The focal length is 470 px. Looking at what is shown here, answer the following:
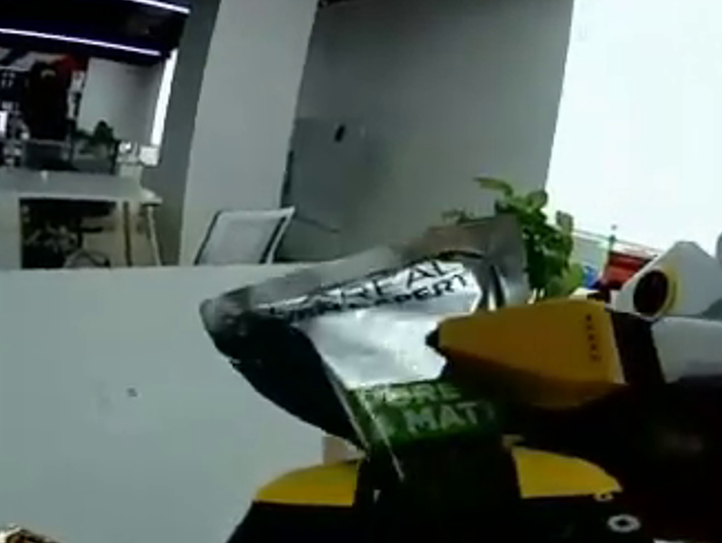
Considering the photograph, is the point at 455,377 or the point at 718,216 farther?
the point at 718,216

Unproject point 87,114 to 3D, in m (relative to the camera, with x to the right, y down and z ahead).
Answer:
(-3.476, -1.828, 4.851)

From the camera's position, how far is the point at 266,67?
287.9cm

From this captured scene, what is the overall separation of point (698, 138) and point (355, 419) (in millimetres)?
2592

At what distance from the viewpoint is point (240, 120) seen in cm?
288.8

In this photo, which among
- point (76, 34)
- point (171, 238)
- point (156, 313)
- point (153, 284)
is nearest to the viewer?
point (156, 313)

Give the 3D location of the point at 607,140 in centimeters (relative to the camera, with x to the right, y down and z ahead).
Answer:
(136.9, -72.9, 227.9)

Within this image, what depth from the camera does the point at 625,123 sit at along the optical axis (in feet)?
7.177

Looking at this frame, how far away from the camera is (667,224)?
2.068 m

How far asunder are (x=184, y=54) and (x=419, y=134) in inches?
70.47

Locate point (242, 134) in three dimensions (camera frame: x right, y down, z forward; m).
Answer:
(-0.803, -0.884, 2.930)

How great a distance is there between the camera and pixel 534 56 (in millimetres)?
2494

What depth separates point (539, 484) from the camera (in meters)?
0.086

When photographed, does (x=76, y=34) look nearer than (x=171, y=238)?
No

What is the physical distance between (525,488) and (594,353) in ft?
0.146

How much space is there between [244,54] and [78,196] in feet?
4.569

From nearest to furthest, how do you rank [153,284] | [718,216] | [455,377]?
[455,377] → [153,284] → [718,216]

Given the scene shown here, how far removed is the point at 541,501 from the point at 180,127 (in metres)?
3.192

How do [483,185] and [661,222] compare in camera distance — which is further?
[661,222]

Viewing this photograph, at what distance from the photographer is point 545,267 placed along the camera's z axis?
984 millimetres

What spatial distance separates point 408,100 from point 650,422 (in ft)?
10.964

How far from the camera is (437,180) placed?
3043mm

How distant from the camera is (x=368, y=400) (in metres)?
0.107
